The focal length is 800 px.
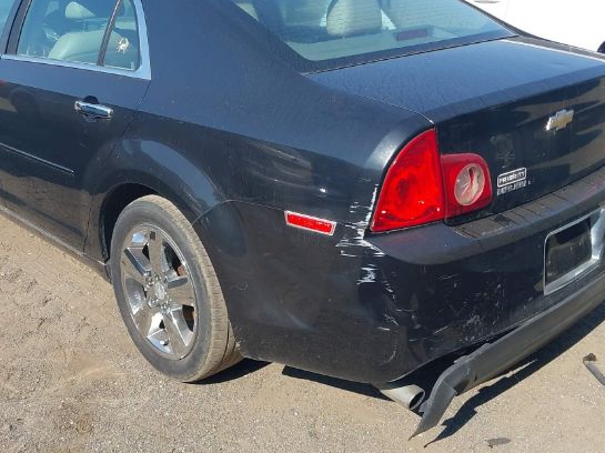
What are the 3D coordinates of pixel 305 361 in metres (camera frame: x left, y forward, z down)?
(-0.01, 2.70, 0.45)

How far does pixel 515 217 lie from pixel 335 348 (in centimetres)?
72

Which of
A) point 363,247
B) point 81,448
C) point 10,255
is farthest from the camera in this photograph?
point 10,255

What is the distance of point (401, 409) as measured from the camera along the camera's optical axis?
313 centimetres

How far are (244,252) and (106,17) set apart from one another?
137 centimetres

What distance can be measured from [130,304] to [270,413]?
2.52 feet

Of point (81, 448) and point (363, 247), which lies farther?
point (81, 448)

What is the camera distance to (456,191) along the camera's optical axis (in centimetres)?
247

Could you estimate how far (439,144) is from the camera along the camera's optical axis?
7.87 ft

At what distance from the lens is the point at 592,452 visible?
287 cm

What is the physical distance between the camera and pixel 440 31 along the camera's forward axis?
3.33 metres

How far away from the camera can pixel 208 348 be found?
2972 mm

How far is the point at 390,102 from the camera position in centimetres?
247

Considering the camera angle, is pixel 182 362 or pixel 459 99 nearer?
pixel 459 99

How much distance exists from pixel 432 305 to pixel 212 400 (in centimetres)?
115

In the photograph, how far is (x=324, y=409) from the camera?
10.3ft

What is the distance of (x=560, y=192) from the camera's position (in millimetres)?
2827

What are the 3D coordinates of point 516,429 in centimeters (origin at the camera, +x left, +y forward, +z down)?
(-78, 300, 74)

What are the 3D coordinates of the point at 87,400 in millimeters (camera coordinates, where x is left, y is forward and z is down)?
(856, 3179, 689)

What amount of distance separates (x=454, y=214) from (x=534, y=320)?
20.1 inches

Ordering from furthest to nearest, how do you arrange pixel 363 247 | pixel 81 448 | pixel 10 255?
pixel 10 255
pixel 81 448
pixel 363 247

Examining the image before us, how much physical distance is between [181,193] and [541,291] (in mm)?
1281

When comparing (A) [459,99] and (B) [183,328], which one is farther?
(B) [183,328]
